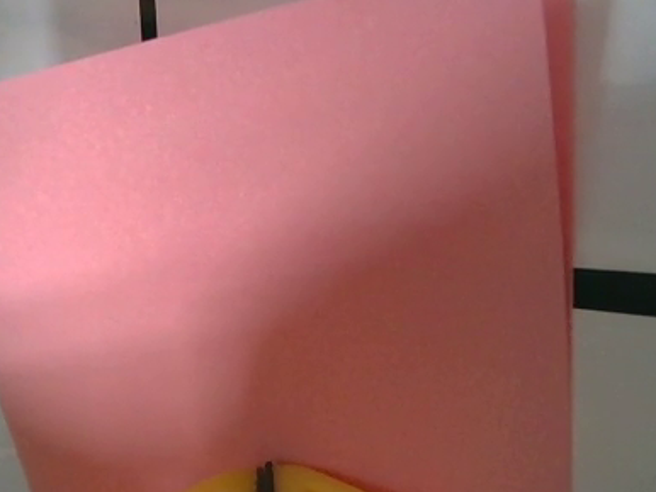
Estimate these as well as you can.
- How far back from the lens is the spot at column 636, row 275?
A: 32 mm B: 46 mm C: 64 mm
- C
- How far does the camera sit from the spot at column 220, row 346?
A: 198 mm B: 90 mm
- B
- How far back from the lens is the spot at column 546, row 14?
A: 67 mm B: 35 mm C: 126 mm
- A
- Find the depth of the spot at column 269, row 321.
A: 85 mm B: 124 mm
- A
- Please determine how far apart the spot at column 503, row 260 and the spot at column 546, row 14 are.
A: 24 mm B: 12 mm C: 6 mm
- A
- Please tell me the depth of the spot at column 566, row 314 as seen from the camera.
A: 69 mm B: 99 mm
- A
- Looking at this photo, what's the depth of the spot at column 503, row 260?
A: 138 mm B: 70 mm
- B
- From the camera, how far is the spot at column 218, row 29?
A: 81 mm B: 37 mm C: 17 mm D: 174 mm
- A
